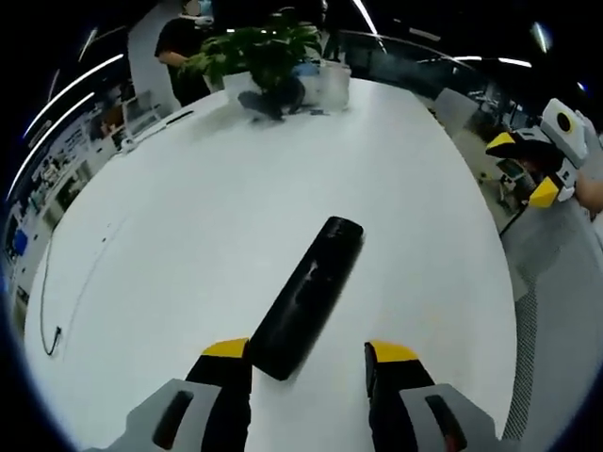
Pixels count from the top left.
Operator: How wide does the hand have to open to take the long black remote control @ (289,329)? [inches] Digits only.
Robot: 1.6
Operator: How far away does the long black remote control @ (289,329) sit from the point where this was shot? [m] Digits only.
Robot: 0.132
